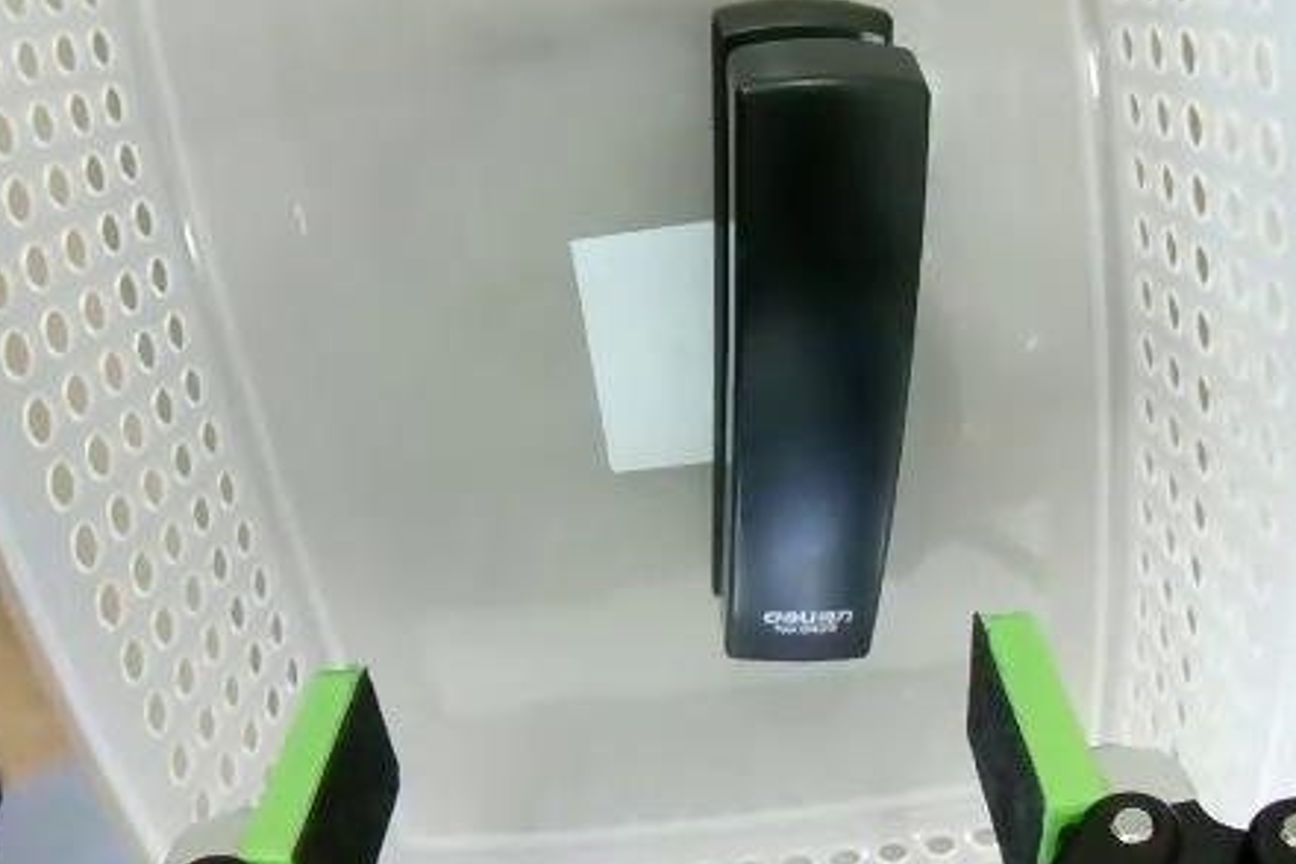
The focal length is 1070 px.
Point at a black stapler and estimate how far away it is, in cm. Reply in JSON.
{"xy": [818, 368], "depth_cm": 16.2}
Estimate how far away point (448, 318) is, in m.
0.215
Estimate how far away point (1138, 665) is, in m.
0.212
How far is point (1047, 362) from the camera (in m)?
0.204
